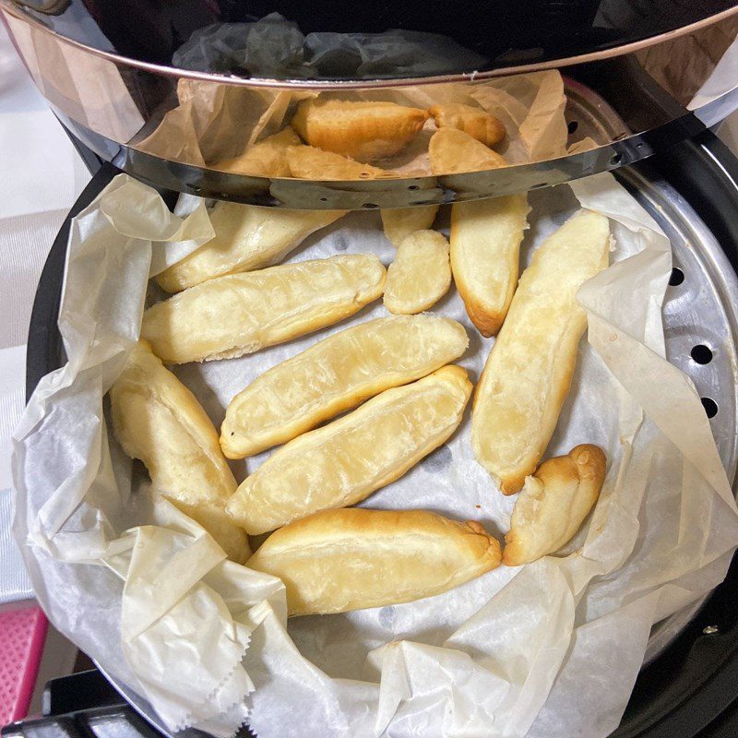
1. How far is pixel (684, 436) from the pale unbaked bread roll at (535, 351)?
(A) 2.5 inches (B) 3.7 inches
A
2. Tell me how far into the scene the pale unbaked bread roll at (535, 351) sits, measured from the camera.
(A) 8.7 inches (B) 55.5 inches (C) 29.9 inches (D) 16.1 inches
D
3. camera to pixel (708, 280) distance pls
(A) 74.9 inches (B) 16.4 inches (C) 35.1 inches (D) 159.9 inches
B
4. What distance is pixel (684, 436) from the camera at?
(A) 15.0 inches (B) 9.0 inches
A
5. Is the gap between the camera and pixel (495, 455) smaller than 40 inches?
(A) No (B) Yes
B
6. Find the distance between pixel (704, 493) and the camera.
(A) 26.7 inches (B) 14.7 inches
B
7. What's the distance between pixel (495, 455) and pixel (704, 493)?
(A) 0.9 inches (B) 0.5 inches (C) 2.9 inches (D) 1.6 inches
C
